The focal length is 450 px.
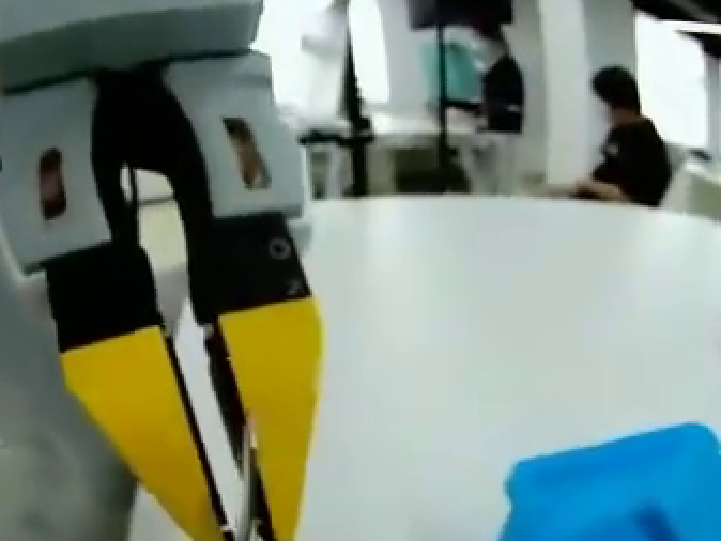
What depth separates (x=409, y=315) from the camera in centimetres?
37.1

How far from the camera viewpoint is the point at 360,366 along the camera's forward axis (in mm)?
301

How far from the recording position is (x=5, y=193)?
0.083m

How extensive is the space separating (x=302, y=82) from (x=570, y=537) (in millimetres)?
935

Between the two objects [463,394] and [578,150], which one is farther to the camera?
[578,150]

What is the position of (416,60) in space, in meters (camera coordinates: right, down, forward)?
(0.616, -1.966, 3.935)

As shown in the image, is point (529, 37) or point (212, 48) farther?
point (529, 37)

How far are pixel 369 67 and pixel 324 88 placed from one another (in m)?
3.508

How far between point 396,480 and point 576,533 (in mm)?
97

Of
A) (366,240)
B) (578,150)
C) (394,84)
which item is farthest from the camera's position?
(394,84)

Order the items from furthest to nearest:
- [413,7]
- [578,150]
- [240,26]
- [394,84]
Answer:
[394,84], [578,150], [413,7], [240,26]

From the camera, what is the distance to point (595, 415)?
0.840ft

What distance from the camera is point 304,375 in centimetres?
8.7

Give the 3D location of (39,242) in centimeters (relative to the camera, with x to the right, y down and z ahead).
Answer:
(-6.8, -0.9, 8.0)

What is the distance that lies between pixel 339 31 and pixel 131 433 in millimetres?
794

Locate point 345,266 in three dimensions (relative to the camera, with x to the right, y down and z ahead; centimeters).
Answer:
(-1.5, -0.4, 47.1)

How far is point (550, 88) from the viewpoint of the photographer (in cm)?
369.5

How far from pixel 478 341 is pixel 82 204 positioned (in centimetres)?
29.8

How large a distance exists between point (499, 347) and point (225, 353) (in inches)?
11.04

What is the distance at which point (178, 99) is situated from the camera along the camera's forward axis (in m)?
0.109

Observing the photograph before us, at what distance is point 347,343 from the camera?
32.8cm

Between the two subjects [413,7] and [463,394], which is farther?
[413,7]

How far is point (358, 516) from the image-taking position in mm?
186
